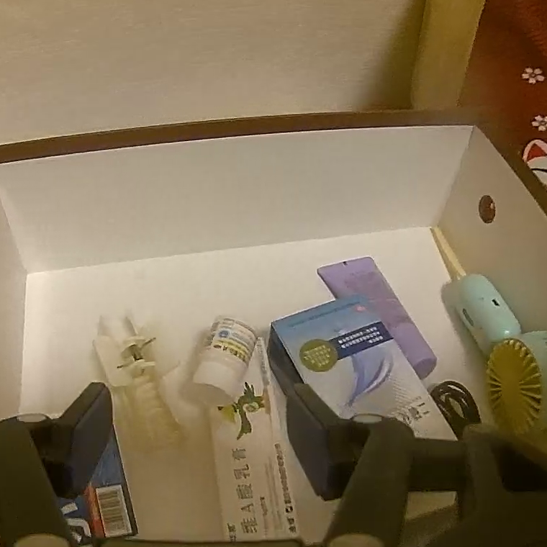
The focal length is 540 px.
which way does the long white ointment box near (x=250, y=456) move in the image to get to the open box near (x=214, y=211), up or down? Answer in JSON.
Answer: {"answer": "up"}
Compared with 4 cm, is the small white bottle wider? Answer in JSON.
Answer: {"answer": false}
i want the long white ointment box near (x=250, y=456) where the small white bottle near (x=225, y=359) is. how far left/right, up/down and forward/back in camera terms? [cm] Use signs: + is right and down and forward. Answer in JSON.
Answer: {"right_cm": -1, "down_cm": -5, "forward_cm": 2}
